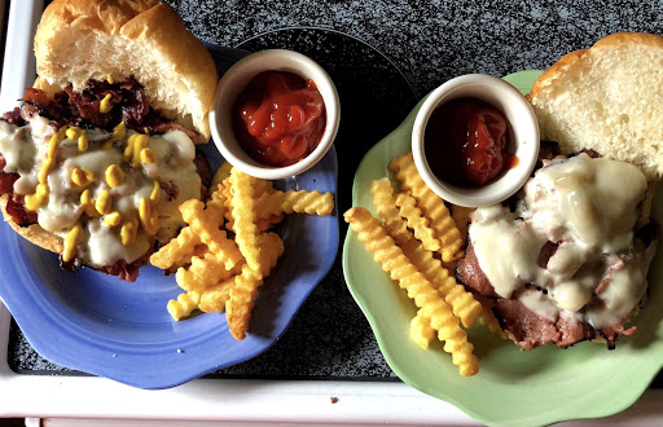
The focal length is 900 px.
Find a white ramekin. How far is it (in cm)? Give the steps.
Location: (240, 84)
Edge pixels: (222, 153), (319, 65)
Span in pixels = sqrt((319 - 222)^2 + (153 - 65)^2) = 131 px
Physical span ≈ 7.1 cm
Distance = focal length * physical span / span in pixels = 900 * 7.1 / 131 = 48.8 cm
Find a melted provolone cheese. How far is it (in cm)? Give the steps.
Location: (578, 237)
Edge pixels: (486, 276), (644, 194)
Span in pixels = sqrt((644 - 486)^2 + (276 - 194)^2) = 178 px
Physical span ≈ 9.4 cm
Distance = focal length * physical span / span in pixels = 900 * 9.4 / 178 = 47.5 cm
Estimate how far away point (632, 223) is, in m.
0.48
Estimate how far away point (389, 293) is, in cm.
50.3
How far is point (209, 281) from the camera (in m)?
0.50
